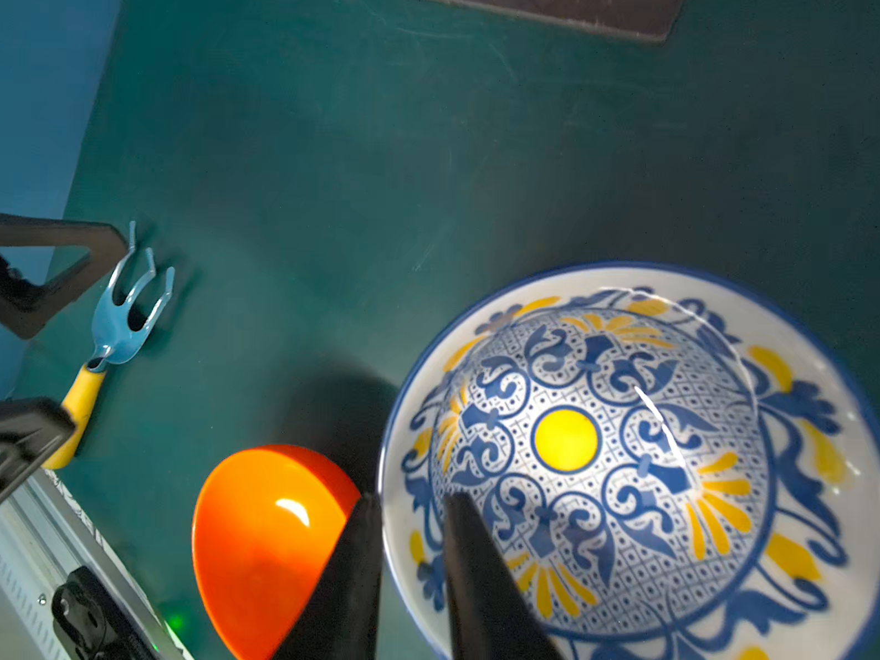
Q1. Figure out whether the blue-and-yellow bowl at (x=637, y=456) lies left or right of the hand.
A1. Pretty sure it's right.

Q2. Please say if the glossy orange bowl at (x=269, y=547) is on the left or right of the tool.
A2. Hmm, left.

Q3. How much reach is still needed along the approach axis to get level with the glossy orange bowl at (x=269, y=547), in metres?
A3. Around 0.086 m forward.

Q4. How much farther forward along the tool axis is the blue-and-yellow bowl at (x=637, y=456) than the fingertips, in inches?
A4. Something like 1.5 in.

